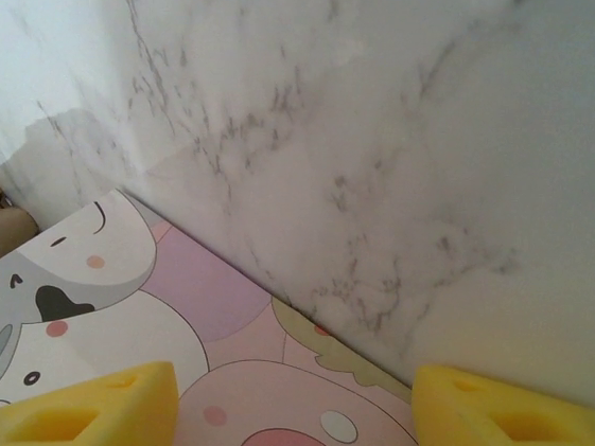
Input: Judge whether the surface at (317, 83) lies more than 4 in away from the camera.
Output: no
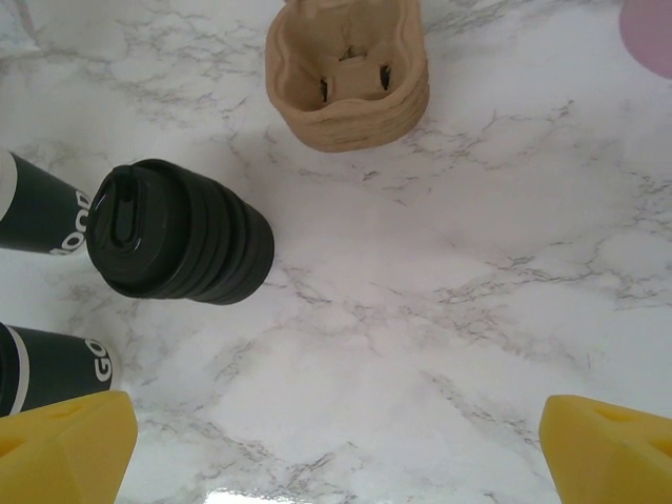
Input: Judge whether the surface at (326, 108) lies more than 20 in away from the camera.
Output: no
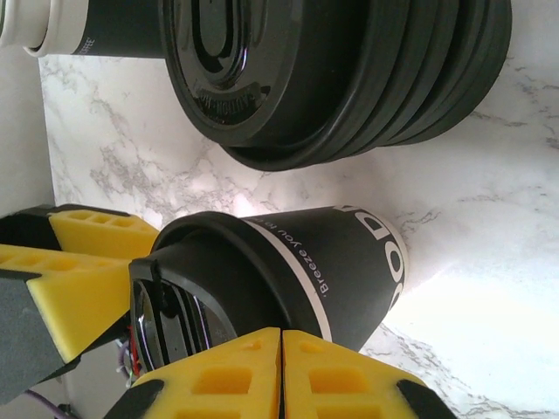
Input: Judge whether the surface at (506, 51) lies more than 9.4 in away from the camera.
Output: no
